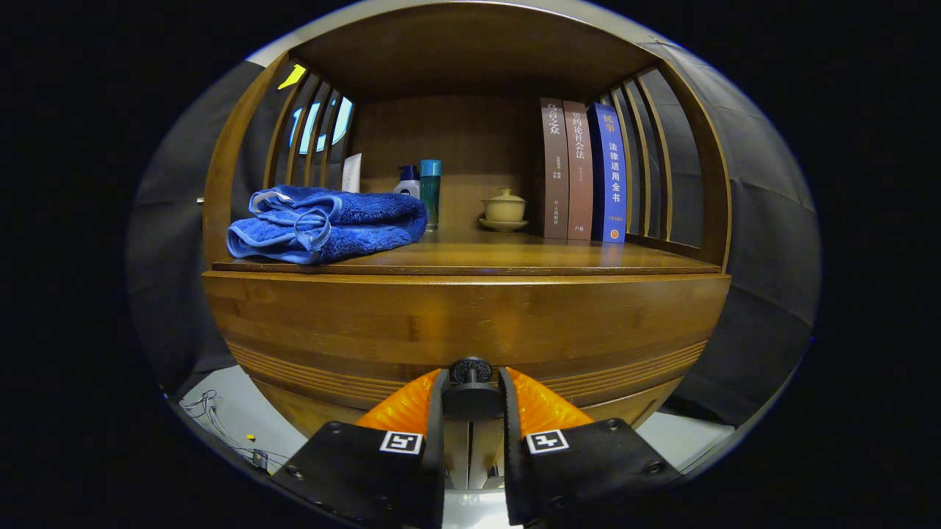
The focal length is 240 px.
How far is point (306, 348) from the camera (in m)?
0.13
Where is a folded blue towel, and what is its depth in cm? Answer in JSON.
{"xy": [327, 225], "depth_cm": 12.5}
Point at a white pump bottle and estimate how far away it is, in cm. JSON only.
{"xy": [406, 181], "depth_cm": 39.2}
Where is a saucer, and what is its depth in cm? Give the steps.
Position in the image: (504, 226)
Opposite edges: (483, 224), (522, 226)
Span in the image = √((522 − 483)² + (226 − 224)²) = 39 px
True span ≈ 6.6 cm
Depth = focal length × true span / span in the image = 240 × 6.6 / 39 = 40.6 cm
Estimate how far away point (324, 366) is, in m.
0.13
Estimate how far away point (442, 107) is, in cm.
39.6
